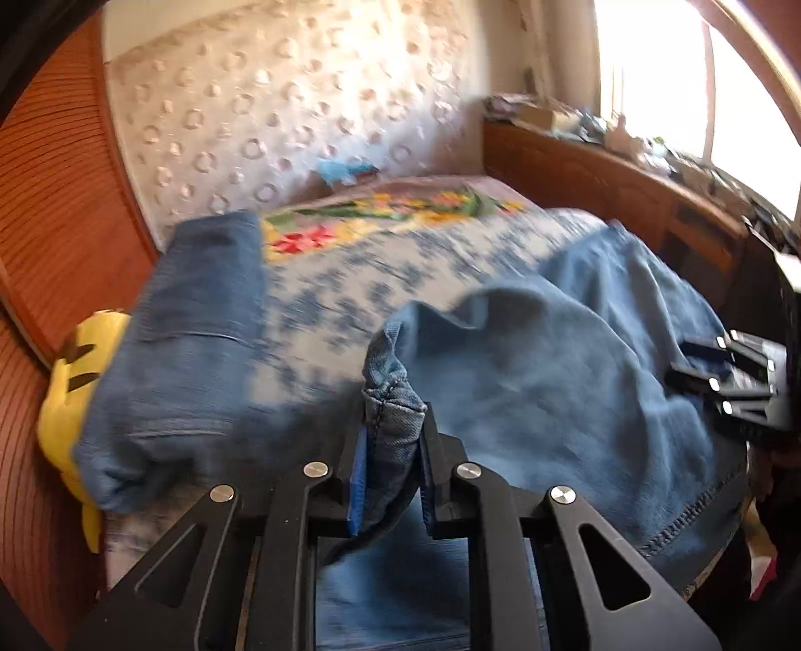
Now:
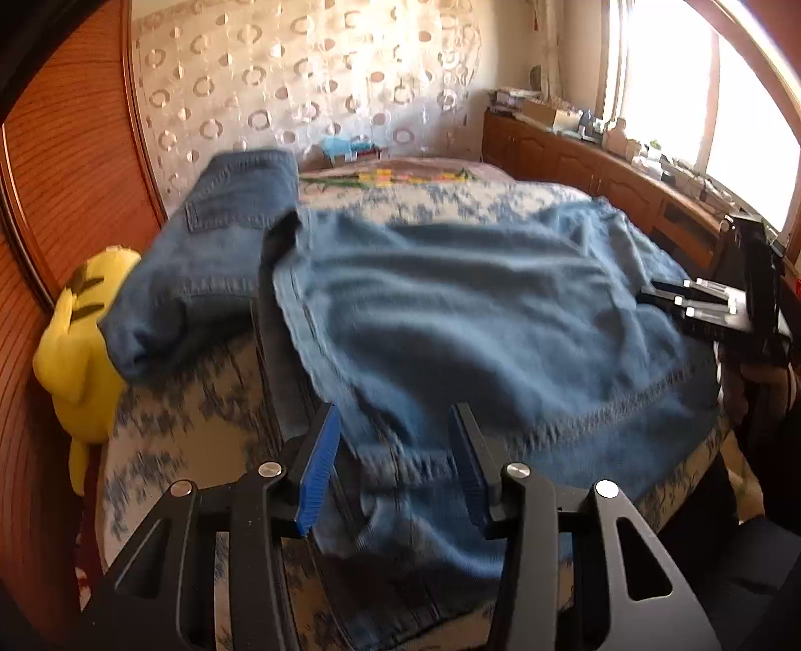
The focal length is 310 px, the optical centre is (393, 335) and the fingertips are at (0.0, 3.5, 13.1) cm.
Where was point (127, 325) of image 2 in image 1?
[96, 462]
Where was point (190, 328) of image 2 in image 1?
[157, 463]
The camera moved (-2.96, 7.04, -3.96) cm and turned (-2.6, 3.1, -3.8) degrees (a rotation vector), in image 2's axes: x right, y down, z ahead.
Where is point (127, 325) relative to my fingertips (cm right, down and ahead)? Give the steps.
In image 1: (96, 462)
Lens distortion: too large to triangulate
Estimated depth ≈ 14.7 cm
Right of the camera ≈ -17.5 cm
Down from the camera ≈ -0.7 cm
Offset = (right, down, depth) − fingertips = (-17.5, -0.7, 14.7) − (0.0, 3.5, 13.1) = (-17.5, -4.2, 1.6) cm
If I closed now, would that point be between the fingertips? no
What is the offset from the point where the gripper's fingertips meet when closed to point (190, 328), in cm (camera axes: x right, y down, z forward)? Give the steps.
In image 1: (157, 463)
Lens distortion: too large to triangulate
Estimated depth ≈ 17.6 cm
Right of the camera ≈ -13.6 cm
Down from the camera ≈ -0.5 cm
Offset = (right, down, depth) − fingertips = (-13.6, -0.5, 17.6) − (0.0, 3.5, 13.1) = (-13.6, -4.0, 4.5) cm
If I closed now, would that point be between the fingertips? no
